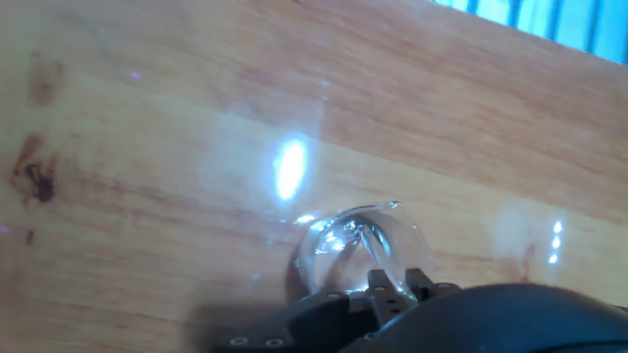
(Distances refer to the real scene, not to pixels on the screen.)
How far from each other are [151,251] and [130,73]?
0.151 metres

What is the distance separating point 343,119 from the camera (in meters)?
0.407

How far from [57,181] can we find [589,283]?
1.660 feet

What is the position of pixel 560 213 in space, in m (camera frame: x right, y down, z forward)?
(0.240, 0.035, 0.446)

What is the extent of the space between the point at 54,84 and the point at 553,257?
1.581 feet

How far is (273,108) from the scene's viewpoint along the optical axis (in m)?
0.395

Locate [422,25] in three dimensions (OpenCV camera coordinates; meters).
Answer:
(0.097, -0.145, 0.422)

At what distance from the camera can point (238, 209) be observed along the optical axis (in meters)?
0.390

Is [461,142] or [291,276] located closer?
[291,276]

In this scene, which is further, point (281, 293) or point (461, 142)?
point (461, 142)

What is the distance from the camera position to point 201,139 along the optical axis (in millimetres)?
384

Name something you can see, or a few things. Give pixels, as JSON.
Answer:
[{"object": "glass rod", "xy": [371, 248]}]

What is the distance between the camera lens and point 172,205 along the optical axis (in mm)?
380

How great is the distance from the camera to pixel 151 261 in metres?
0.379

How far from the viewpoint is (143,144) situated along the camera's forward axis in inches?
14.77

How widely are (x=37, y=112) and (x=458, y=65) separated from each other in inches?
14.64

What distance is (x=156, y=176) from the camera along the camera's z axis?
0.377 m

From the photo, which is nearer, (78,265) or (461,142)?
(78,265)
